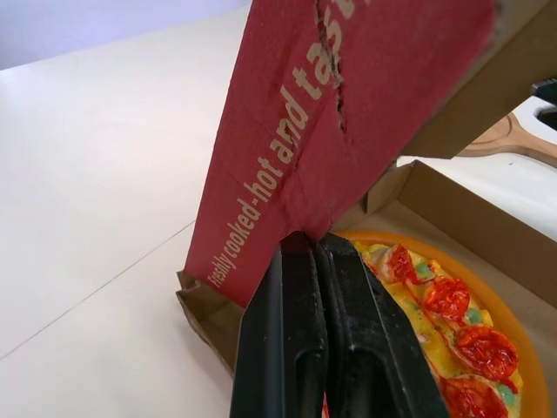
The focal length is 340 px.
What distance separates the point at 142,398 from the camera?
0.18 metres

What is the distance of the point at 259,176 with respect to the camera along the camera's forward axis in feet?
0.34

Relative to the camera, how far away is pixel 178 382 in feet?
0.63

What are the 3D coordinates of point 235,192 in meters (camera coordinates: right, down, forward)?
(-0.015, -0.006, 0.115)

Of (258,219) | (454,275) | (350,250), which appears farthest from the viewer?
(454,275)

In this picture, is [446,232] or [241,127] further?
[446,232]

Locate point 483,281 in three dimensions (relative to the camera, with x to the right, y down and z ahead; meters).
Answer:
(0.159, 0.055, 0.265)

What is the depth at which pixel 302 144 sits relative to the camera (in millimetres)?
87

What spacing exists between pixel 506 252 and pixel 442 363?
122 mm

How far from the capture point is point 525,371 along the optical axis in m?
0.20

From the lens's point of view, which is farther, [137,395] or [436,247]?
[436,247]

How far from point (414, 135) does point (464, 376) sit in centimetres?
18.7

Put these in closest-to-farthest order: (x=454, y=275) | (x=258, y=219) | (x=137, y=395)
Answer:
1. (x=258, y=219)
2. (x=137, y=395)
3. (x=454, y=275)

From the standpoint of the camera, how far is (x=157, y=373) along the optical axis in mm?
194

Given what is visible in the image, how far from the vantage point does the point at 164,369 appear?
0.20 metres

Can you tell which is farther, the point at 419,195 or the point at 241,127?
the point at 419,195

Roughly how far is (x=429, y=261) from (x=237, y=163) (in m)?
0.20

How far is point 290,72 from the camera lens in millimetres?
78

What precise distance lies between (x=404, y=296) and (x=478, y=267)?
3.52 inches

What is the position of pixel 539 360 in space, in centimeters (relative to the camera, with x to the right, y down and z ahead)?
(17.0, 9.9, 22.3)

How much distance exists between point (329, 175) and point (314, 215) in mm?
14

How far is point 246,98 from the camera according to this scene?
0.290 ft

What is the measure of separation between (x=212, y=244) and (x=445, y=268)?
0.18 m
